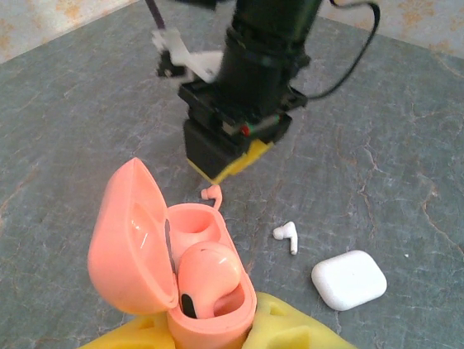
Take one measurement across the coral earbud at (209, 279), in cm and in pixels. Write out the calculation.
True size ≈ 1.4 cm
Edges: (178, 279), (239, 279)
Size in pixels = 239 − 178 = 61 px
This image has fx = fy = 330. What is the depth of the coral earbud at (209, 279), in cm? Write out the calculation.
Depth = focal length × true size ÷ size in pixels = 330 × 1.4 ÷ 61 = 7.6 cm
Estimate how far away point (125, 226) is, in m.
0.07
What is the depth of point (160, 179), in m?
0.37
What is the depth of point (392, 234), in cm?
32.6
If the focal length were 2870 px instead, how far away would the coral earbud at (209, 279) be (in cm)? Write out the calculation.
Depth = focal length × true size ÷ size in pixels = 2870 × 1.4 ÷ 61 = 65.9 cm
